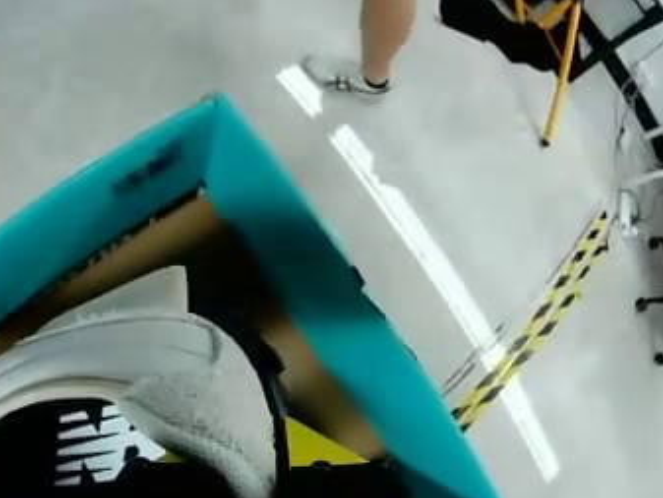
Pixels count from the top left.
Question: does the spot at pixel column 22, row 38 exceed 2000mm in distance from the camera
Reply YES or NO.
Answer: NO

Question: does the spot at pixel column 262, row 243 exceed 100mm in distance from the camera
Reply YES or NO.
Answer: YES

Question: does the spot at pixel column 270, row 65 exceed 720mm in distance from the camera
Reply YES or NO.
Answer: YES

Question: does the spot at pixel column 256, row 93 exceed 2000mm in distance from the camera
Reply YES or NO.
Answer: NO

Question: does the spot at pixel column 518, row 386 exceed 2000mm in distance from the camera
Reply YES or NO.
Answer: NO

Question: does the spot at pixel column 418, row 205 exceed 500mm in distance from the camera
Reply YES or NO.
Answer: YES

